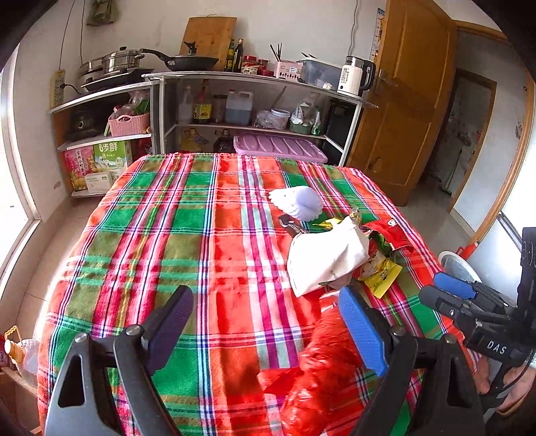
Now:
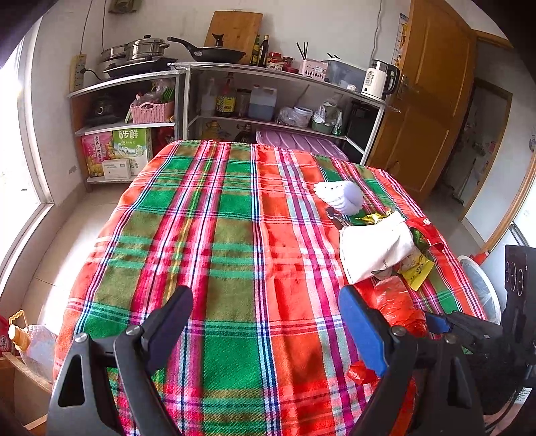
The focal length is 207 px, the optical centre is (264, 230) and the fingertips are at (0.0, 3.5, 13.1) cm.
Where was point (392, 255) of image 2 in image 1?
[341, 265]
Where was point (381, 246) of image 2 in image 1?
[328, 256]
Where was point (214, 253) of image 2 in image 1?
[162, 269]
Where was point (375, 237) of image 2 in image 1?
[324, 246]
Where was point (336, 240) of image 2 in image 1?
[287, 249]
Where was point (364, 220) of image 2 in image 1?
[321, 225]
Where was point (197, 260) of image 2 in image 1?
[148, 276]
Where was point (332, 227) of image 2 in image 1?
[286, 235]
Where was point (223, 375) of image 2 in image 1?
[165, 382]
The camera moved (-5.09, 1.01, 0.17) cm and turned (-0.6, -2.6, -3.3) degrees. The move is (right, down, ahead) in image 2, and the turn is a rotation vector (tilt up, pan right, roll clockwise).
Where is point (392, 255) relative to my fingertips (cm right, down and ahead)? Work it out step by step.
Same point in image 1: (341, 265)
Lens distortion: too large to triangulate
Depth: about 18.2 cm
Right of the camera: about 13.1 cm
Down from the camera: about 2.5 cm
Offset = (right, down, depth) - fingertips = (13.1, 2.5, 18.2) - (0.0, 3.5, 13.1) = (13.1, -1.0, 5.1) cm
Between the fingers? no
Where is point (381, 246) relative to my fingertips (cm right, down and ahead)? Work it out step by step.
Same point in image 1: (328, 256)
Lens distortion: too large to triangulate
Depth: about 18.4 cm
Right of the camera: about 11.7 cm
Down from the camera: about 1.6 cm
Offset = (right, down, depth) - fingertips = (11.7, 1.6, 18.4) - (0.0, 3.5, 13.1) = (11.7, -1.9, 5.3) cm
Between the fingers? no
